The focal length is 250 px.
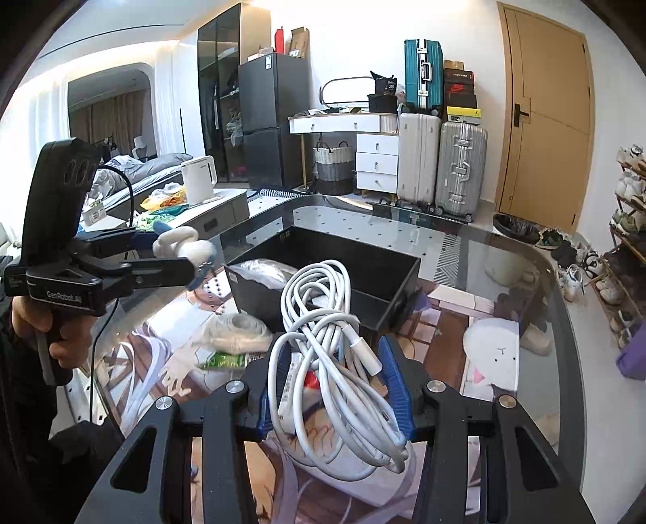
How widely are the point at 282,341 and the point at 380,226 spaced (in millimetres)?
453

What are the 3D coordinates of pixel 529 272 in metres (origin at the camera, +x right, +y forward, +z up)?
(0.373, 0.370, 0.014)

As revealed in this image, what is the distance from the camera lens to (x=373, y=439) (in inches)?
3.07

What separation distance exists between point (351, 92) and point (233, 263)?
7.591ft

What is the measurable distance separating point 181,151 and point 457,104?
3.407 metres

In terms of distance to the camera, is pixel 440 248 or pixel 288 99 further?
pixel 288 99

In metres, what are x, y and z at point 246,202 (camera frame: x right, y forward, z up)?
(-0.447, 1.158, 0.387)

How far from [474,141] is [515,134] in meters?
0.666

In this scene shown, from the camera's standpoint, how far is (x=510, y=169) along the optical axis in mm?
1616

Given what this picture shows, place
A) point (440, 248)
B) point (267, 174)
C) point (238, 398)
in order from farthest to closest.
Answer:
point (267, 174) > point (440, 248) > point (238, 398)

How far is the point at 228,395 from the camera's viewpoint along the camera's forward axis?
0.069 m

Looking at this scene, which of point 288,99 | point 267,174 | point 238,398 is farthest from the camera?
point 267,174

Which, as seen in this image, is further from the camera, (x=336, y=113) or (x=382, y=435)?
(x=336, y=113)

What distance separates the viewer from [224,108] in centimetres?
215.2

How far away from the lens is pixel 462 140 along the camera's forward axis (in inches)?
52.86

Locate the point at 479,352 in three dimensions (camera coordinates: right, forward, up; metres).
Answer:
(0.161, 0.234, -0.081)

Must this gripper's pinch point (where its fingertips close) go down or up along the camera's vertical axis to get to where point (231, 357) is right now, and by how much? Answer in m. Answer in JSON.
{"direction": "down", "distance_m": 0.031}

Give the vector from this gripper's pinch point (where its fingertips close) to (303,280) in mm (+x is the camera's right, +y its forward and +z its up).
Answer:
(-20, 21, 36)

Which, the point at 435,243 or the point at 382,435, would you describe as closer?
the point at 382,435

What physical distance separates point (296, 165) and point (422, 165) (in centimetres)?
124.2

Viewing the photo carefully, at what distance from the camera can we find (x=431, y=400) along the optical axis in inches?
2.75

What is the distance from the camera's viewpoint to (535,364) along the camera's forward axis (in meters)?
0.207

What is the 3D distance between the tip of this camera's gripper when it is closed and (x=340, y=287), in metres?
0.033

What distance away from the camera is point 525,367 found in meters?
0.208

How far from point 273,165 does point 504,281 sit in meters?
2.331

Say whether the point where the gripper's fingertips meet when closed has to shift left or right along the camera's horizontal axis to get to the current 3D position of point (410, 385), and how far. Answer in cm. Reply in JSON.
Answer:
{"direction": "right", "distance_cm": 2.5}

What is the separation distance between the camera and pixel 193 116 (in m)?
2.282
